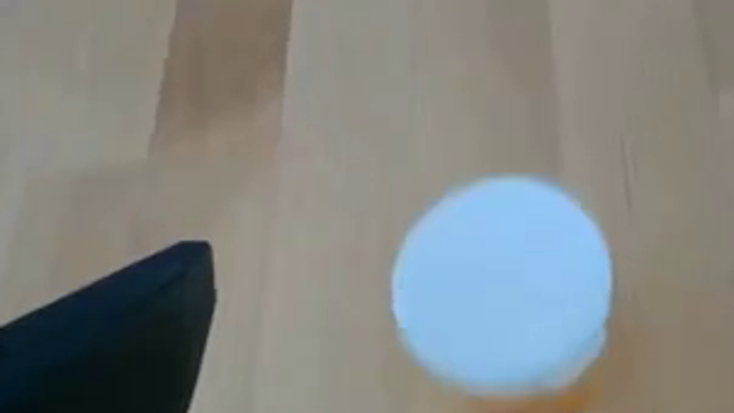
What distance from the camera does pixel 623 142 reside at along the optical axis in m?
0.236

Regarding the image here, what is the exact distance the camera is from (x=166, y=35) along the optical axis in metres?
0.300

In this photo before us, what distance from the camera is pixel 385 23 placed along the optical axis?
27.6 cm

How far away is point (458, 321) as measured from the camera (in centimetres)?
15.5

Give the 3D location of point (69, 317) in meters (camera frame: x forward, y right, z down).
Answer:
(0.084, -0.031, 0.011)

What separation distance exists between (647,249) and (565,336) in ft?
0.282

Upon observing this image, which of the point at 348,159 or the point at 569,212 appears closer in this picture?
the point at 569,212

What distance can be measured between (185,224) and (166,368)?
17.4 centimetres

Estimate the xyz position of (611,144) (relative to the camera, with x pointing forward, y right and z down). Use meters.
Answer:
(0.236, 0.075, -0.019)

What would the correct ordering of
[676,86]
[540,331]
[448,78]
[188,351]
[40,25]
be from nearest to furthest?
1. [188,351]
2. [540,331]
3. [676,86]
4. [448,78]
5. [40,25]

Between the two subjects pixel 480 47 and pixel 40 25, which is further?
pixel 40 25

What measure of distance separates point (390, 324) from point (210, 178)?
82 mm

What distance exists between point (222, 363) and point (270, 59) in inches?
4.24

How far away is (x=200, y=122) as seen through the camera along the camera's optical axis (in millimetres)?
280

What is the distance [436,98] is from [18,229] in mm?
152

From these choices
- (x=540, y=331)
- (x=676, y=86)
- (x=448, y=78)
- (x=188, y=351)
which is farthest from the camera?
(x=448, y=78)

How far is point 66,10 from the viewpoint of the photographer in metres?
0.319

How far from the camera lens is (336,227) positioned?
0.250 metres

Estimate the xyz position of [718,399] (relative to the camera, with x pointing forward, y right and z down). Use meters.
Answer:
(0.202, 0.092, 0.050)

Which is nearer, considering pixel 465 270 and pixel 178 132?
pixel 465 270

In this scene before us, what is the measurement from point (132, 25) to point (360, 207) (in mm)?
126

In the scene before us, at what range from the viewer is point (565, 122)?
0.799 ft

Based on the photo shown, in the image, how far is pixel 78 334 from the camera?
0.080 m
